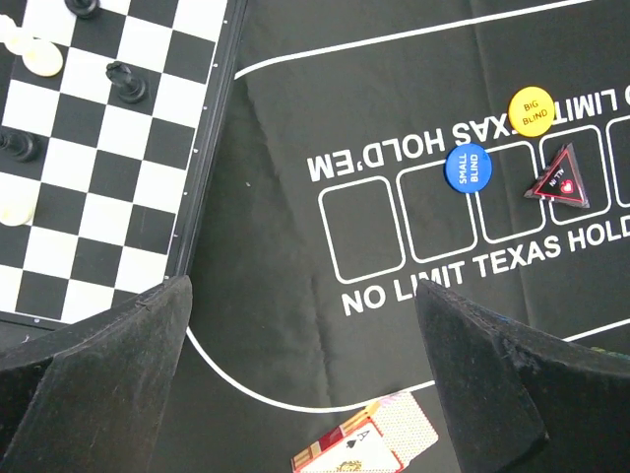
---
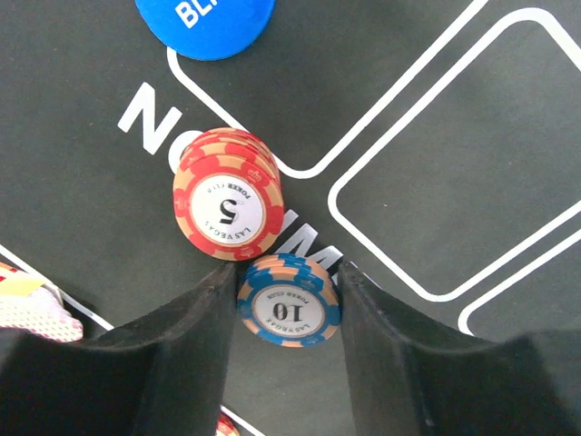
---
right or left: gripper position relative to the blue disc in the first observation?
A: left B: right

A

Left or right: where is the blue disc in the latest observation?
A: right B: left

B

